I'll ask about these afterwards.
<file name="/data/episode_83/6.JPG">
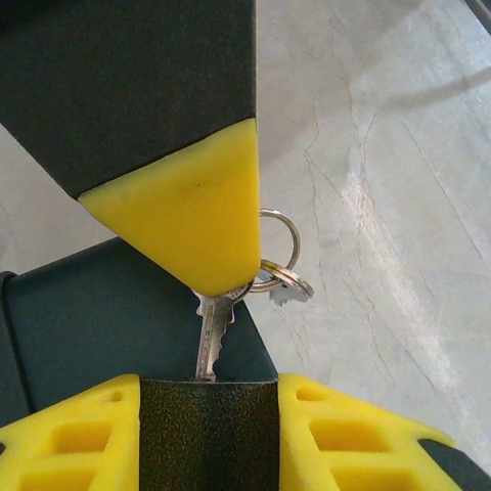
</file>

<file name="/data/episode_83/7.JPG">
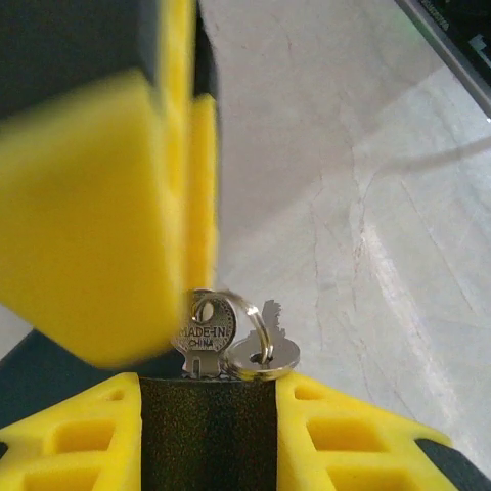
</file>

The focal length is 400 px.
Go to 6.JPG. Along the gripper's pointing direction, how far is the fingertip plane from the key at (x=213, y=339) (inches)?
0.3
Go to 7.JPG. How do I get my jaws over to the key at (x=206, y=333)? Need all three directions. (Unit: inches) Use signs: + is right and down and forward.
(0.0, -0.6, 0.3)
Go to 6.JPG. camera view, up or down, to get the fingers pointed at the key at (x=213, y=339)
up
